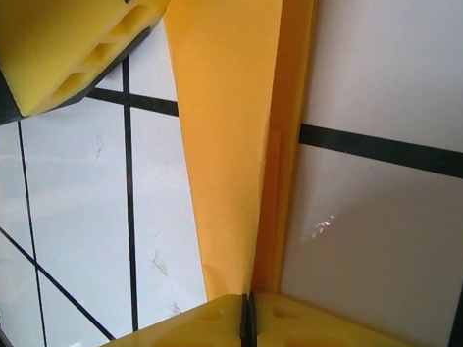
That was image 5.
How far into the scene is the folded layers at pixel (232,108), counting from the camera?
8.6 cm
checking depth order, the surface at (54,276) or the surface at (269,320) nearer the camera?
the surface at (269,320)
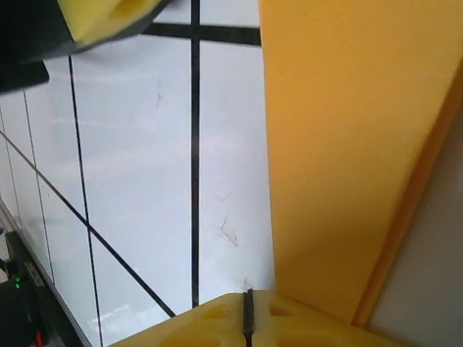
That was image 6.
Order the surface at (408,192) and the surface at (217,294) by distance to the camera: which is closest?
the surface at (408,192)
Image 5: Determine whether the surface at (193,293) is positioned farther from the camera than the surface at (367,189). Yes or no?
yes
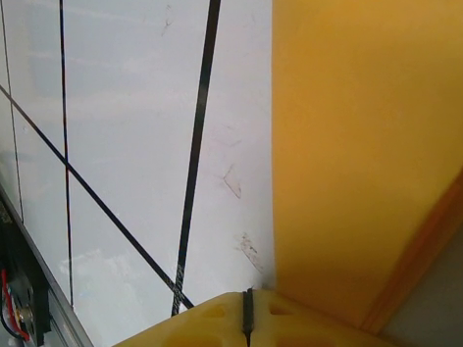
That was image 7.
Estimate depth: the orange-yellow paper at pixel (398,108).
5.8 cm
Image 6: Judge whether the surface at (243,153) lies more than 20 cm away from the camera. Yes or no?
no
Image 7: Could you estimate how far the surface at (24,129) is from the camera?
24.3 cm
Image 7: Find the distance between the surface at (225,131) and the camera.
9.4 cm
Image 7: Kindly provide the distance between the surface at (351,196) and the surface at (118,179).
10.2 cm
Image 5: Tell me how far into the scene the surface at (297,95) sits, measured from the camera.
7.4 cm
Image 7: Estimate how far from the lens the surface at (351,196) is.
6.7 cm
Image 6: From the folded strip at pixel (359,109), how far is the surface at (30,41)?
6.6 cm
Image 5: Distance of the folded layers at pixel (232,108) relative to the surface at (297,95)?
1.7 cm
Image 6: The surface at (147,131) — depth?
13.0 cm
